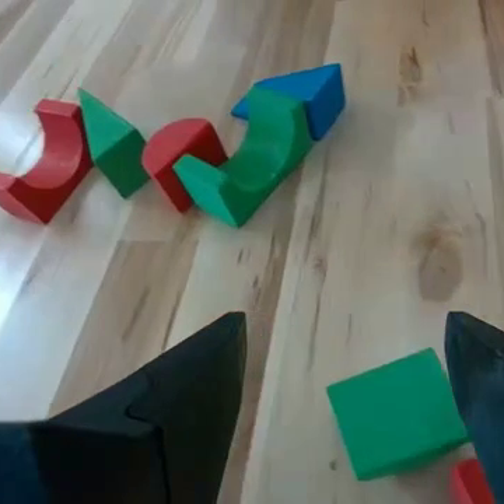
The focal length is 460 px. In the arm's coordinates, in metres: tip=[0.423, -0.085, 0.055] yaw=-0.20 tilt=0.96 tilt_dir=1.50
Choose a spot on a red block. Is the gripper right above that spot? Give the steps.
Red block: pixel (31, 195)
Spot straight below the gripper: (365, 390)
Error right in the picture ≈ -0.159 m
Error up in the picture ≈ 0.106 m
Picture right, in the arm's axes = (cos(yaw), sin(yaw)) = (cos(-0.20), sin(-0.20)) = (0.980, -0.199)
Picture up, in the arm's axes = (-sin(yaw), cos(yaw)) = (0.199, 0.980)
Move = error right × picture right + error up × picture up = -0.159 × (0.980, -0.199) + 0.106 × (0.199, 0.980) = (-0.135, 0.136) m
Target = tip + move = (0.423, -0.085) + (-0.135, 0.136) = (0.288, 0.051) m
Length of the move = √((-0.135)² + 0.136²) = 0.192 m
Lined up (within 0.02 m)? 0.192 ≥ 0.02, so no
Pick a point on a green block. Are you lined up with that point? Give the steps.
Green block: pixel (401, 426)
Spot straight below the gripper: (365, 390)
Error right in the picture ≈ 0.009 m
Error up in the picture ≈ -0.011 m
Picture right, in the arm's axes = (cos(yaw), sin(yaw)) = (cos(-0.20), sin(-0.20)) = (0.980, -0.199)
Picture up, in the arm's axes = (-sin(yaw), cos(yaw)) = (0.199, 0.980)
Move = error right × picture right + error up × picture up = 0.009 × (0.980, -0.199) + (-0.011) × (0.199, 0.980) = (0.007, -0.013) m
Target = tip + move = (0.423, -0.085) + (0.007, -0.013) = (0.430, -0.098) m
Length of the move = √(0.007² + (-0.013)²) = 0.015 m
Lined up (within 0.02 m)? 0.015 < 0.02, so yes
